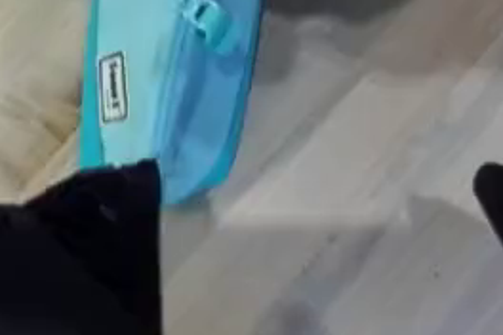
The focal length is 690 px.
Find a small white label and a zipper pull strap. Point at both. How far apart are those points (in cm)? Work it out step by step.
Small white label: at (115, 101), depth ~ 32.2 cm
Zipper pull strap: at (208, 16), depth ~ 27.2 cm
Gap in the image plane ~ 5.1 cm
Depth gap = 32.2 - 27.2 = 5.0 cm
Distance = sqrt(gap in the image plane**2 + depth gap**2) = sqrt(5.1**2 + 5.0**2) = 7.1 cm
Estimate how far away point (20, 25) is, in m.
0.395
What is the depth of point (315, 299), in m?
0.338
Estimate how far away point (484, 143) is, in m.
0.341
